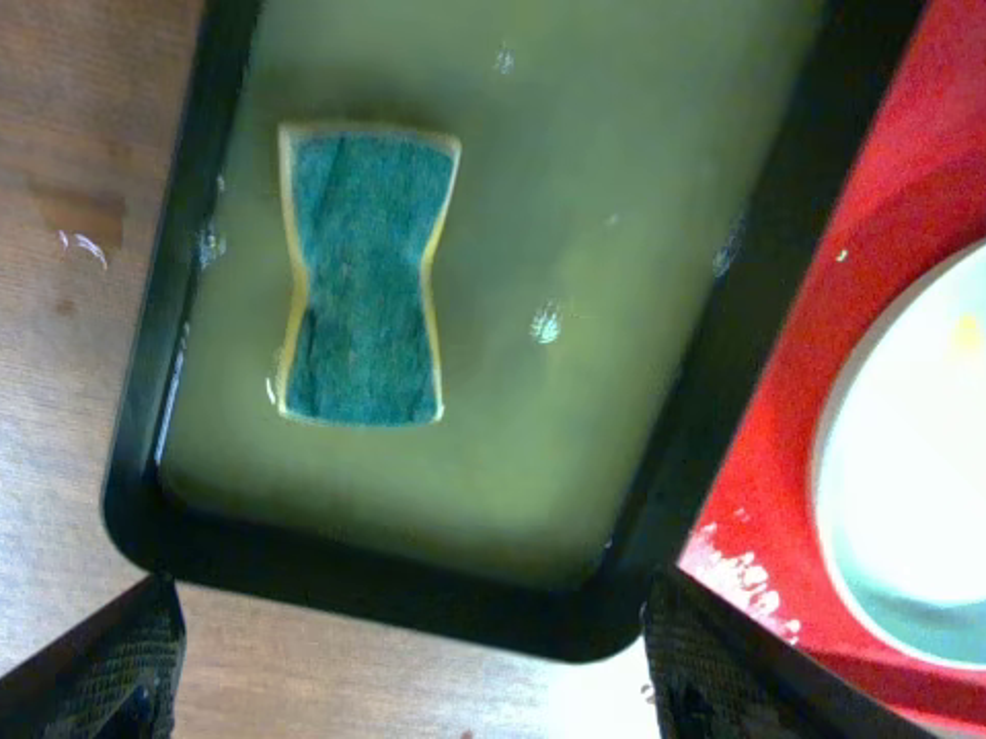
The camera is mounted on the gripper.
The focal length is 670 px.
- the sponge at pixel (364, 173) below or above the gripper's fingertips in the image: above
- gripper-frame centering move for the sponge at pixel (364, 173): left by 16 millimetres and up by 38 millimetres
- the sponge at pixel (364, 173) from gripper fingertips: 137 millimetres
